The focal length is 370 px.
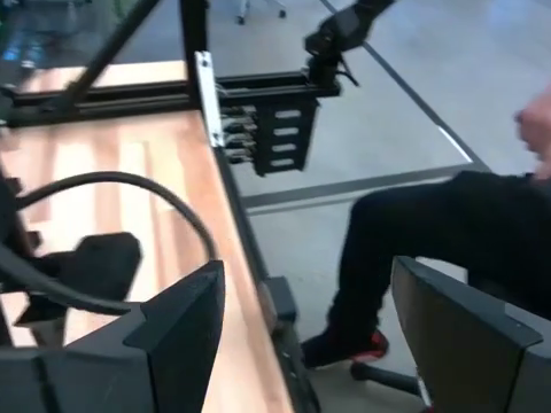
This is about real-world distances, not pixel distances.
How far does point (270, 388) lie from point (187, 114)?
480mm

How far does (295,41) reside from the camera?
2.790 meters

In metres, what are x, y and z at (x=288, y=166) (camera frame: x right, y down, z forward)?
(0.029, -0.088, 0.832)

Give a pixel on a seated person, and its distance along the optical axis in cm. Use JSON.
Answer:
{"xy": [498, 230], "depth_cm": 63.6}

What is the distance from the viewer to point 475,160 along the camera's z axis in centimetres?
203.1

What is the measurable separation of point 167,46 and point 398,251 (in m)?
2.370

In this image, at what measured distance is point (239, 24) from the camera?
2907 millimetres

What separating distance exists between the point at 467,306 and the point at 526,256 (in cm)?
65.3

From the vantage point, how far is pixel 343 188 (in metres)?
1.783

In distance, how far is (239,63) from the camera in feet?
8.141

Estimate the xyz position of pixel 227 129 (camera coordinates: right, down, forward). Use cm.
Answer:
(-9.4, -15.3, 73.8)

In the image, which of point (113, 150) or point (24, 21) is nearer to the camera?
point (113, 150)

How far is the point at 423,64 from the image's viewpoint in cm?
275.8

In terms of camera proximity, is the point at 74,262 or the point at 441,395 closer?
the point at 441,395

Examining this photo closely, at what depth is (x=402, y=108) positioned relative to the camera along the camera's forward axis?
233.9cm

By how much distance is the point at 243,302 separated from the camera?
0.426 m

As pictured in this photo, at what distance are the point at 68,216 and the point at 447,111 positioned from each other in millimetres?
2383

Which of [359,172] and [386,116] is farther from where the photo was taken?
[386,116]
